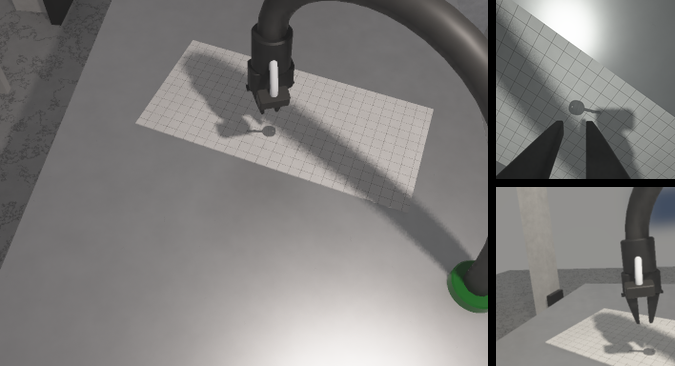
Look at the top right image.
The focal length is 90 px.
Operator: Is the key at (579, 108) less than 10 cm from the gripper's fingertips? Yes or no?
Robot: yes
